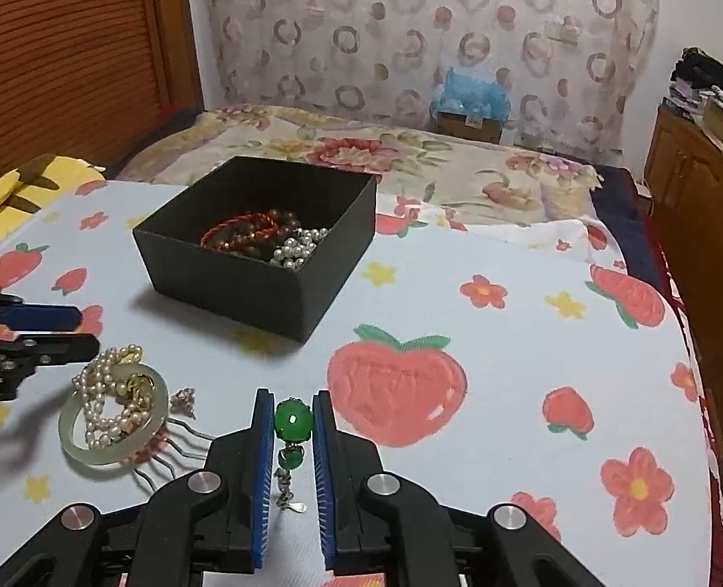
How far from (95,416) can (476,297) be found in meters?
0.258

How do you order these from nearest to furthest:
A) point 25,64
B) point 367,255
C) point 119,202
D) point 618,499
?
point 618,499, point 367,255, point 119,202, point 25,64

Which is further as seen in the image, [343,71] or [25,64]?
[343,71]

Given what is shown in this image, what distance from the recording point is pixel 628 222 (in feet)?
3.048

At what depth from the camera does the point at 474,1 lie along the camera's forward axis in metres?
1.518

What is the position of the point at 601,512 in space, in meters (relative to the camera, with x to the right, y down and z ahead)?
(0.131, 0.109, 0.164)

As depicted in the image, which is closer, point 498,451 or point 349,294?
point 498,451

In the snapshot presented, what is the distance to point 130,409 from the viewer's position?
7.63 inches

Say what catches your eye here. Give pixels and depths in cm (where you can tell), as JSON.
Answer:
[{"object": "tablecloth", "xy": [494, 334], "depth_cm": 25.7}, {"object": "red-orange braided cord", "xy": [239, 234]}, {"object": "pale jade-green bangle", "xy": [75, 440]}, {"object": "cream pearl strand", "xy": [98, 379]}, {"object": "matte black box", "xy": [255, 280], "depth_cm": 22.4}, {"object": "bright green stone", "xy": [293, 422], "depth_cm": 11.0}]

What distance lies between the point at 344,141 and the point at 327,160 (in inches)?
6.22

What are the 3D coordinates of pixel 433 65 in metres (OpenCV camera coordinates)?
(0.396, -1.119, 1.785)

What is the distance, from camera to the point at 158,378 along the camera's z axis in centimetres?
19.7

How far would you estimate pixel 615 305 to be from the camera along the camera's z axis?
0.922 feet

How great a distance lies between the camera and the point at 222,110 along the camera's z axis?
4.400 ft

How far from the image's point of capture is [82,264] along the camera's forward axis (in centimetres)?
30.3

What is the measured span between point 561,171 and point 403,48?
43.11 inches

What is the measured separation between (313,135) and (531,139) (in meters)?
1.190

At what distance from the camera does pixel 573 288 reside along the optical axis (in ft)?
0.966
